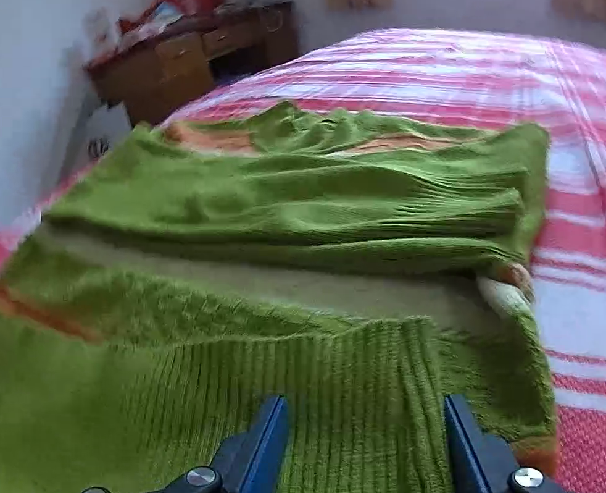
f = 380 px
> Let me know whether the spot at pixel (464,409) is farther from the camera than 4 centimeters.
yes
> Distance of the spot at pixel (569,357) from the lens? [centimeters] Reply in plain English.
The spot at pixel (569,357) sits about 10.4 centimeters away.
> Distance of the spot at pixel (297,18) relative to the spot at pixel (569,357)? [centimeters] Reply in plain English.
I'd say 239.8 centimeters.
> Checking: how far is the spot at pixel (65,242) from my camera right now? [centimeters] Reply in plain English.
21.8 centimeters.
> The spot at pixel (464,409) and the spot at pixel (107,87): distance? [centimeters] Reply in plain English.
About 201.2 centimeters.
